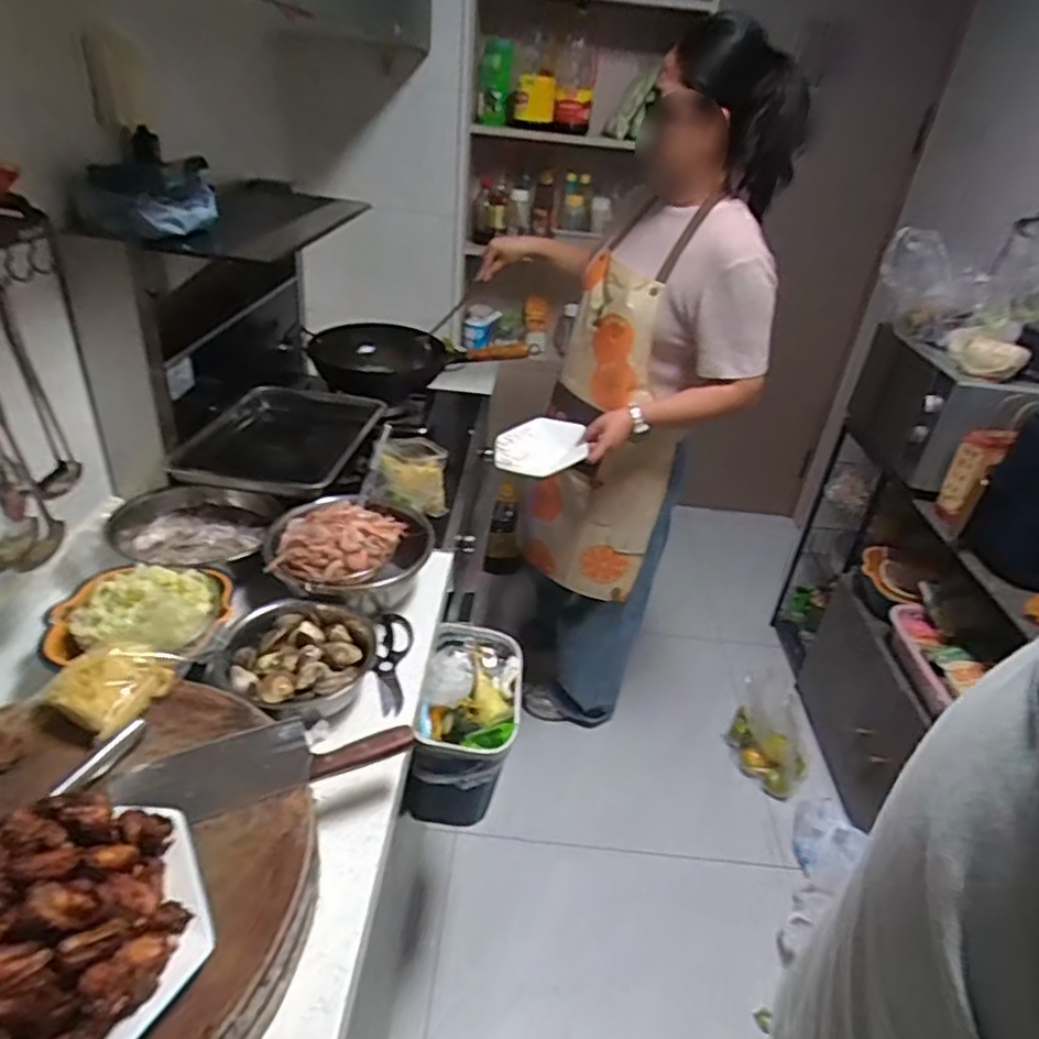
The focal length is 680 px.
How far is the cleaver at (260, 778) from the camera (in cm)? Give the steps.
Endpoints: (108, 792), (413, 734)
Physical size ≈ 34.0 cm
Apparent size = √((413 - 108)² + (792 - 734)²) = 310 px
Depth = focal length × physical size / apparent size = 680 × 34.0 / 310 = 74.6 cm
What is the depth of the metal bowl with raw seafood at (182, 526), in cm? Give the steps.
Endpoints: (106, 523), (267, 529)
Physical size ≈ 26.9 cm
Apparent size = √((267 - 106)² + (529 - 523)²) = 161 px
Depth = focal length × physical size / apparent size = 680 × 26.9 / 161 = 113.6 cm
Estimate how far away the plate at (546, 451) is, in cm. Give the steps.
Endpoints: (493, 448), (588, 448)
Physical size ≈ 19.7 cm
Apparent size = 588 - 493 = 95 px
Depth = focal length × physical size / apparent size = 680 × 19.7 / 95 = 141.0 cm
